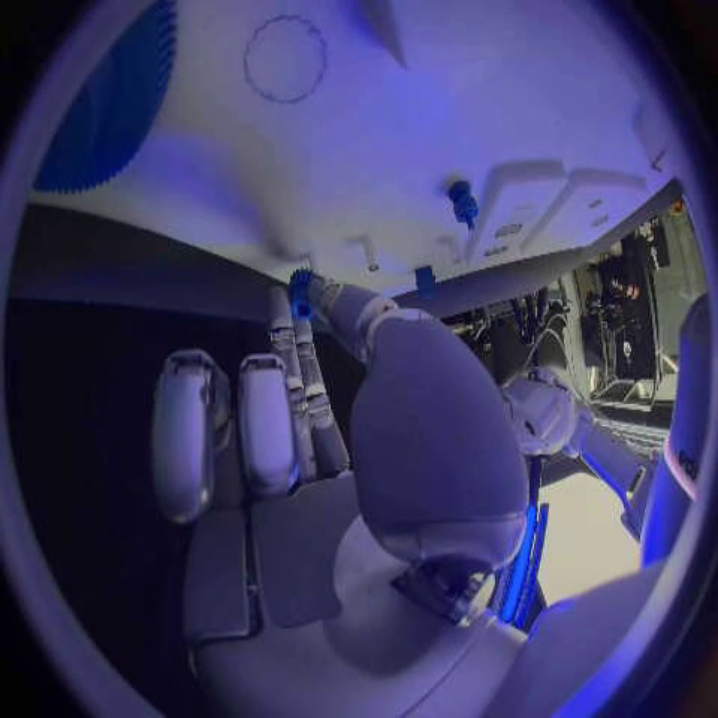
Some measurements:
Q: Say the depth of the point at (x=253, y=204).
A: Looks like 7.9 centimetres.
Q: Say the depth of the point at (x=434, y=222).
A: Looks like 12.5 centimetres.
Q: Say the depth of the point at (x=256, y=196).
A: Looks like 7.6 centimetres.
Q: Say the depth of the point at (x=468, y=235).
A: Looks like 14.3 centimetres.
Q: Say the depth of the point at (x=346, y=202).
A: Looks like 9.6 centimetres.
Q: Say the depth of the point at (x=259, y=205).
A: Looks like 8.1 centimetres.
